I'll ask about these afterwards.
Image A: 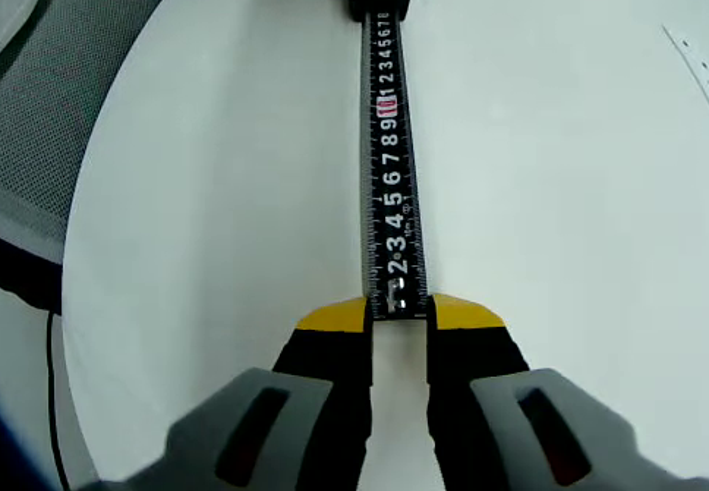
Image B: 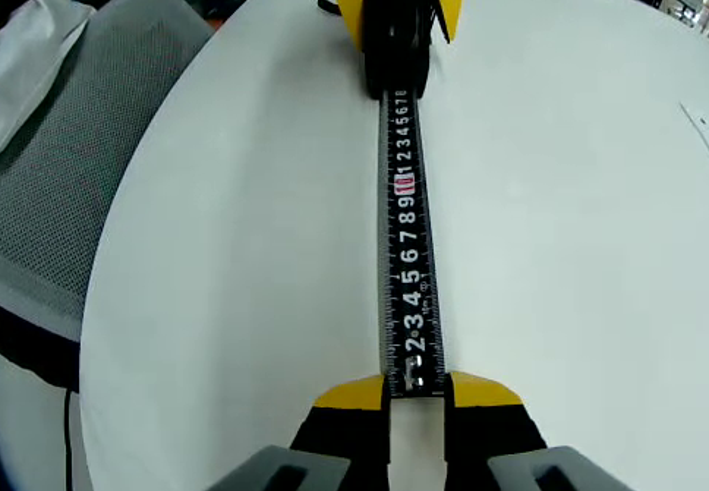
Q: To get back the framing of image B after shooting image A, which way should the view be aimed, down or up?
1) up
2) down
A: 1) up
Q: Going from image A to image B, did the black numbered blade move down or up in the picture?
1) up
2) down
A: 2) down
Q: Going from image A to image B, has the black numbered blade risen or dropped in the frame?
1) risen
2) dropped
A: 2) dropped
